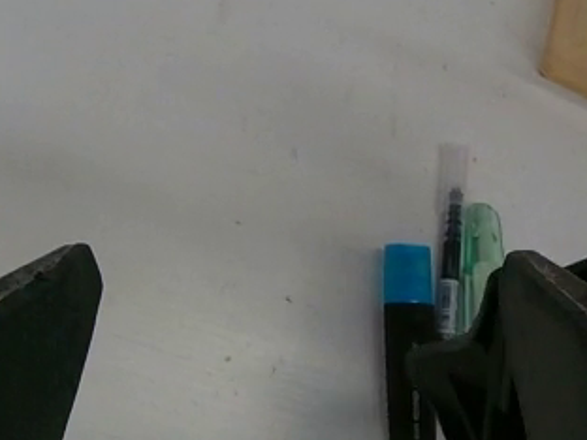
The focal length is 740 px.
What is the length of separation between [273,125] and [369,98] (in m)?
0.063

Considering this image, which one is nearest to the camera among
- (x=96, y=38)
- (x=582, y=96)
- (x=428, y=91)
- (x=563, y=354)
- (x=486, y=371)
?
(x=563, y=354)

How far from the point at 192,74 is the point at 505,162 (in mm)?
193

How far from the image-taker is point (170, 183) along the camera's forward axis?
38.1 centimetres

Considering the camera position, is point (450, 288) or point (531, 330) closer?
point (531, 330)

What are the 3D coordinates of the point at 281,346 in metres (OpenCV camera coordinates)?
(-0.006, 0.063, 0.372)

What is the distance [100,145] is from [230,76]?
0.268 ft

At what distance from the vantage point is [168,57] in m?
0.401

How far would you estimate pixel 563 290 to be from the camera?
0.116m

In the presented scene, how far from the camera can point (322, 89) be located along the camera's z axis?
42.2 centimetres

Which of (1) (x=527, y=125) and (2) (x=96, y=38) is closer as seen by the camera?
(2) (x=96, y=38)

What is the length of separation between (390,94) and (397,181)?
5.5cm

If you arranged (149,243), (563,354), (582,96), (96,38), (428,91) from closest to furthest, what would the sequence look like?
(563,354) < (149,243) < (96,38) < (428,91) < (582,96)

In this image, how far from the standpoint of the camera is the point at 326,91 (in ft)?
1.385

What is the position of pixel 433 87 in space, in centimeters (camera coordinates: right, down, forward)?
(8.6, -8.1, 44.4)

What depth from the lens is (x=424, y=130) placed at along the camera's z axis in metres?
0.434

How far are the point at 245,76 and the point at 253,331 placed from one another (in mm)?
142

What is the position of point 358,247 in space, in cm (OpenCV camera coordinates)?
(3.5, 1.4, 40.0)

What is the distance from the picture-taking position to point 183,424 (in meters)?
0.349

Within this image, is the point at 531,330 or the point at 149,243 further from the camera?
the point at 149,243

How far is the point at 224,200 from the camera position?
1.267 ft

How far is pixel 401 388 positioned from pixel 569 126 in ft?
0.694

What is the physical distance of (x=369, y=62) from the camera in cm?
43.7
